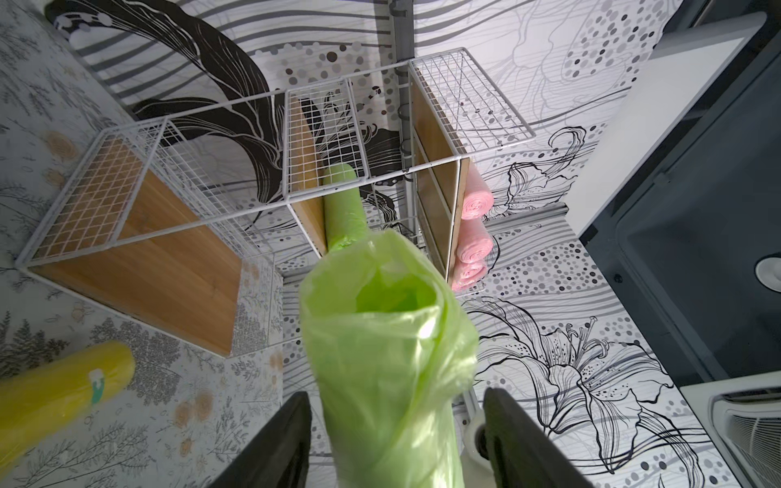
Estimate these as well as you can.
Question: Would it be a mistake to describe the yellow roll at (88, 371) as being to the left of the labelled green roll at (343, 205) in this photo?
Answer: No.

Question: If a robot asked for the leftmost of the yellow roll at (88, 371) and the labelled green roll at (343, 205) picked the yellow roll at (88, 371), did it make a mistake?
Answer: No.

